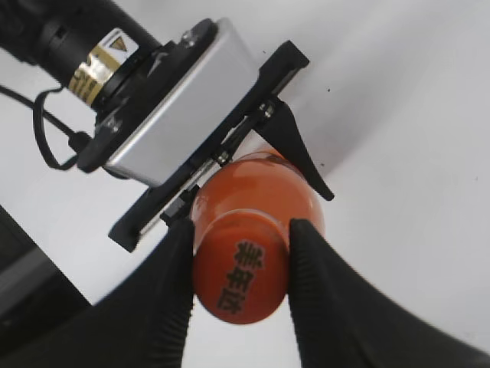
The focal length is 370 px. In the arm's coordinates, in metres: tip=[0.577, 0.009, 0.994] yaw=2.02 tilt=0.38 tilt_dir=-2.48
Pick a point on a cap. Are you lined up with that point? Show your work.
Cap: pixel (241, 267)
Where the gripper would land: (242, 249)
Offset right in the picture ~ 0.000 m
Offset up in the picture ~ 0.000 m
Picture right, in the arm's axes = (cos(yaw), sin(yaw)) = (cos(2.02), sin(2.02)) = (-0.434, 0.901)
Picture up, in the arm's axes = (-sin(yaw), cos(yaw)) = (-0.901, -0.434)
Move = offset right * picture right + offset up * picture up = 0.000 * (-0.434, 0.901) + 0.000 * (-0.901, -0.434) = (0.000, 0.000) m
Goal = tip + move = (0.577, 0.009) + (0.000, 0.000) = (0.577, 0.009) m
Length of the move = sqrt(0.000**2 + 0.000**2) = 0.000 m
Lined up (within 0.02 m)? 0.000 < 0.02, so yes
